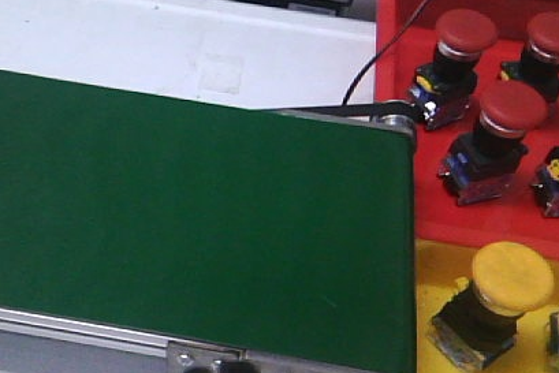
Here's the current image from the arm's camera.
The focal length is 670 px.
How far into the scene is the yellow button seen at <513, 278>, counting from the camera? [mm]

Maybe 314 mm.

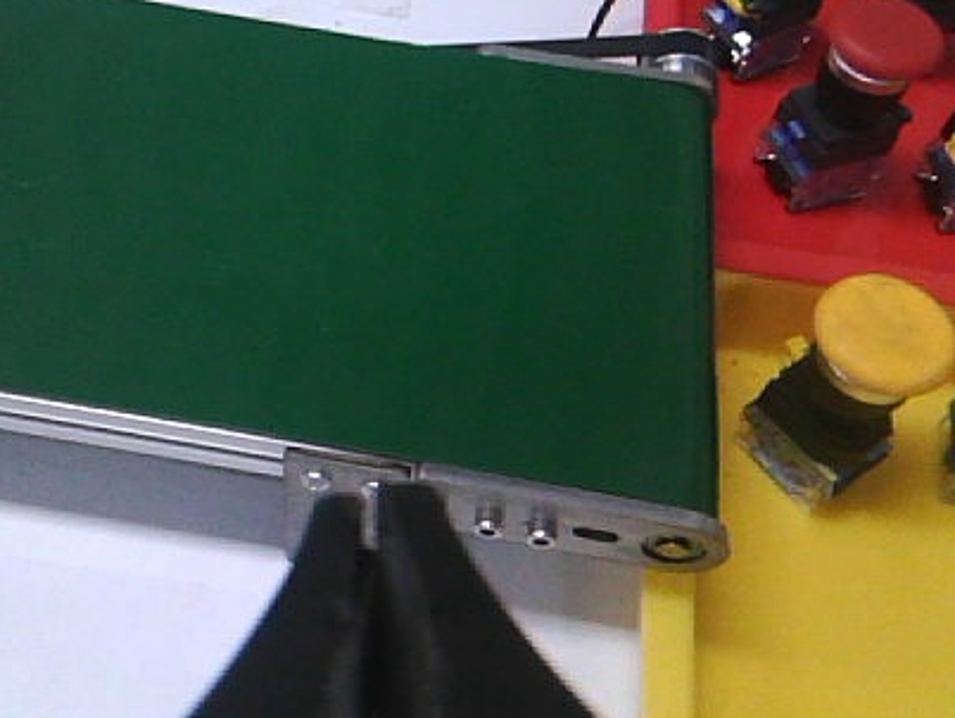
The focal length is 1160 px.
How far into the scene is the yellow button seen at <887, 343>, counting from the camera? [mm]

Maybe 313 mm.

